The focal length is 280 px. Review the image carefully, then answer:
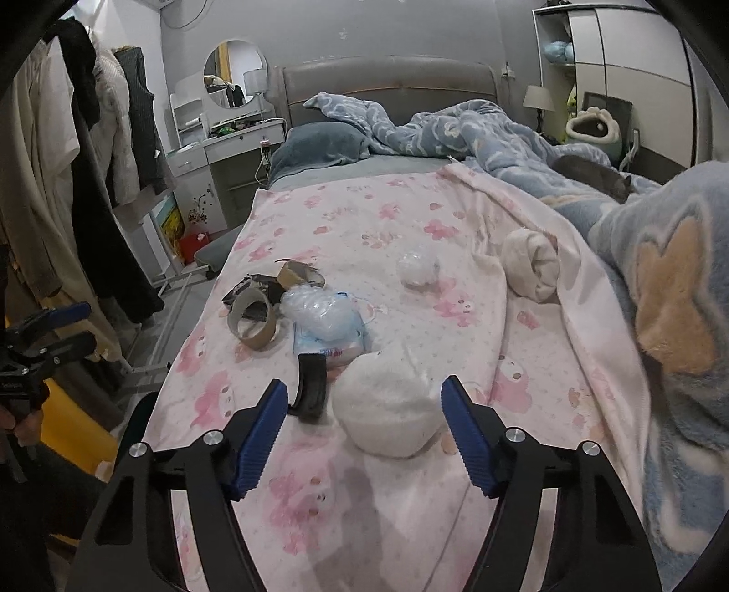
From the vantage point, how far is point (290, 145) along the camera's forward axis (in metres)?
0.954

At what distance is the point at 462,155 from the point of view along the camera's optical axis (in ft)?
2.488

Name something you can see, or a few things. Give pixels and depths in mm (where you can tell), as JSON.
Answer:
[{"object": "dresser", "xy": [213, 159], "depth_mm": 1296}, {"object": "blue quilt", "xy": [660, 273]}, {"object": "rolled white cloth", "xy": [533, 269], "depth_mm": 225}, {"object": "small clear plastic ball", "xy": [417, 269]}, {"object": "white wad", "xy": [387, 410], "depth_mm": 140}, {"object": "grey cat", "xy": [592, 175]}]

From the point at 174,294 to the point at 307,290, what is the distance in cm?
131.3

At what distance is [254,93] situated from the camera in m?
1.217

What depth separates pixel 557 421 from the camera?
0.476ft

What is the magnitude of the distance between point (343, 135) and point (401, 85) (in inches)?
34.76

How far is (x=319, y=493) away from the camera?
133 millimetres

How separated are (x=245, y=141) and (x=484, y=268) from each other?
157.1 cm

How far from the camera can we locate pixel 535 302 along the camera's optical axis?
0.783 feet

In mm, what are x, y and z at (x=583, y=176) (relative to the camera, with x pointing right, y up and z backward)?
(572, 340, -503)

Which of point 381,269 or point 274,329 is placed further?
point 381,269

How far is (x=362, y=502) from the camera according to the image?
0.128 m

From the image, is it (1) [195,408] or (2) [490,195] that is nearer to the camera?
(1) [195,408]

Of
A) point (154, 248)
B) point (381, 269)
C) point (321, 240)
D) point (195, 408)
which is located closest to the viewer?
point (195, 408)

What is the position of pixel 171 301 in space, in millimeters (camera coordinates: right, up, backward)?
(-941, 28, -1131)

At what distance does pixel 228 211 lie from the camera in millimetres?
1607

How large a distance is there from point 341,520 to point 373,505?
0.020 meters
